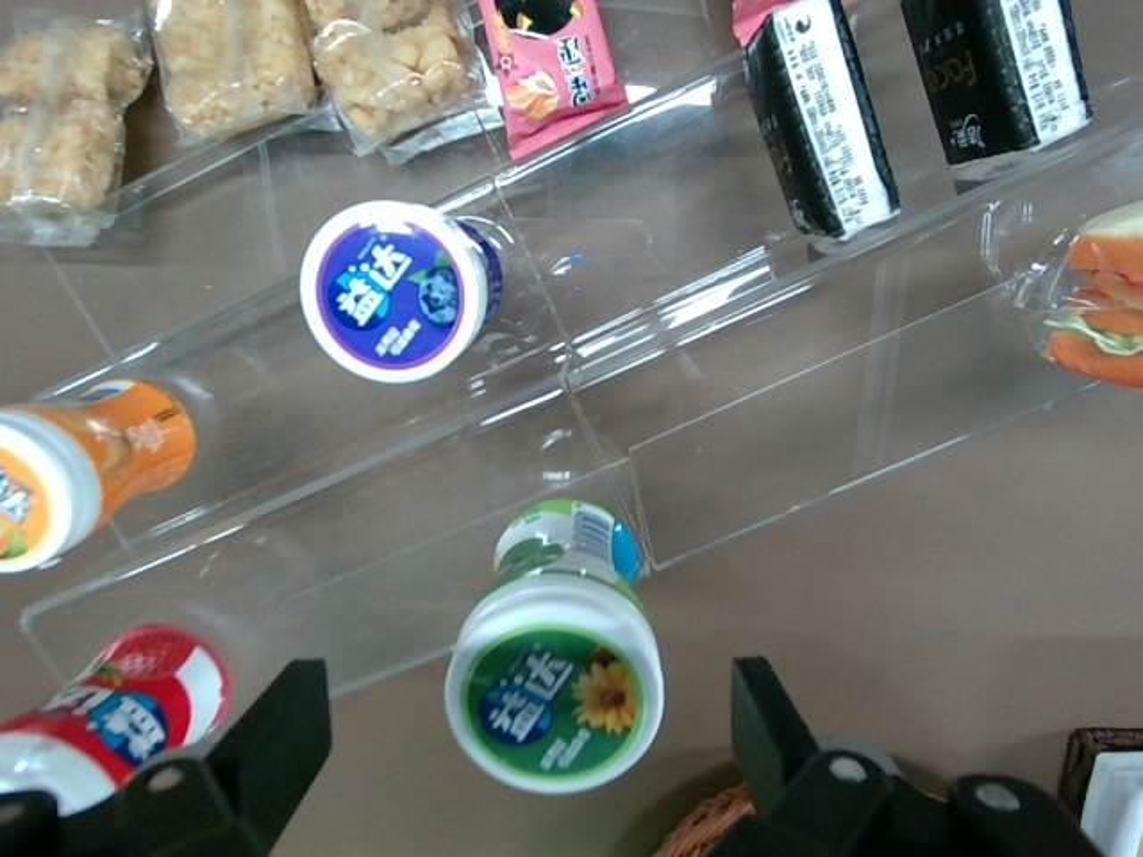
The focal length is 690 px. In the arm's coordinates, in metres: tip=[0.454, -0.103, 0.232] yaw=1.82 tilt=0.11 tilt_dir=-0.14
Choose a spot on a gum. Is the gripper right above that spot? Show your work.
Gum: pixel (556, 682)
Going straight down, the gripper lands at: (541, 640)
Gap right in the picture ≈ 0.003 m
Gap up in the picture ≈ -0.011 m
Picture right, in the arm's axes = (cos(yaw), sin(yaw)) = (cos(1.82), sin(1.82)) = (-0.247, 0.969)
Picture up, in the arm's axes = (-sin(yaw), cos(yaw)) = (-0.969, -0.247)
Move = gap right * picture right + gap up * picture up = 0.003 * (-0.247, 0.969) + (-0.011) * (-0.969, -0.247) = (0.010, 0.006) m
Target = tip + move = (0.454, -0.103) + (0.010, 0.006) = (0.464, -0.097) m
Distance to move = sqrt(0.010^2 + 0.006^2) = 0.012 m
Lined up (within 0.02 m)? 0.012 < 0.02, so yes
